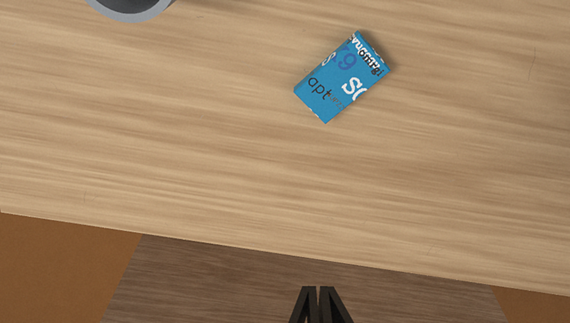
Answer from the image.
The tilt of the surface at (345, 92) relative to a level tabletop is 0 degrees.
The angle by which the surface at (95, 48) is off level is 0 degrees.
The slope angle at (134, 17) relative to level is 0 degrees.
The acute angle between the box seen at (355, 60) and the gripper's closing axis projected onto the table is 45 degrees.
